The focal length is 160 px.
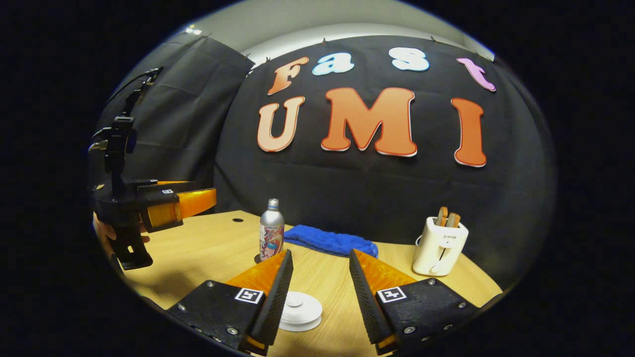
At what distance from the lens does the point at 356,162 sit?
0.584 m

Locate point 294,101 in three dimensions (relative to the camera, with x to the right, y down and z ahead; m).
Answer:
(-0.126, -0.469, 0.708)

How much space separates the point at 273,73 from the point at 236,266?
1.287 m

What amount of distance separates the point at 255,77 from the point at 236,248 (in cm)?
134.1

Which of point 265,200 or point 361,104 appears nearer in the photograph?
point 361,104

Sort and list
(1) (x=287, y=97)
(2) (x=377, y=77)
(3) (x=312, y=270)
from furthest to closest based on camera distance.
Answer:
(1) (x=287, y=97), (2) (x=377, y=77), (3) (x=312, y=270)

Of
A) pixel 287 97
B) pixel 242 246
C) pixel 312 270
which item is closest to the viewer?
pixel 312 270

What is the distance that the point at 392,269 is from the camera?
9.4 centimetres

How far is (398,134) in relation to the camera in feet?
1.616

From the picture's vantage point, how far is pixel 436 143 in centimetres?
42.5

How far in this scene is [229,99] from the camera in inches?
36.29

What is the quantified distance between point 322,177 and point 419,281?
595 millimetres

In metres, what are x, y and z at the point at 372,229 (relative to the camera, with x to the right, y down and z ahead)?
(0.212, 0.211, 0.578)

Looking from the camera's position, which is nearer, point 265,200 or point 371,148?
point 371,148

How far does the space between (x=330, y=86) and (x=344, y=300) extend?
35.45 inches

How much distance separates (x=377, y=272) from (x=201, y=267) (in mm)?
414

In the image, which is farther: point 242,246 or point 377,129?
point 377,129

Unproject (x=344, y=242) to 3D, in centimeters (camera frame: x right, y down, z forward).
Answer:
(9.3, 25.2, 54.4)

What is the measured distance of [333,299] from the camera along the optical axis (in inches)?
9.78

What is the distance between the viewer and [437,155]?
430mm

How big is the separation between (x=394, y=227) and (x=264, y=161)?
0.700m

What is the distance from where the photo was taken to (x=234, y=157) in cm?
86.4

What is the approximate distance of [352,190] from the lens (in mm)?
598
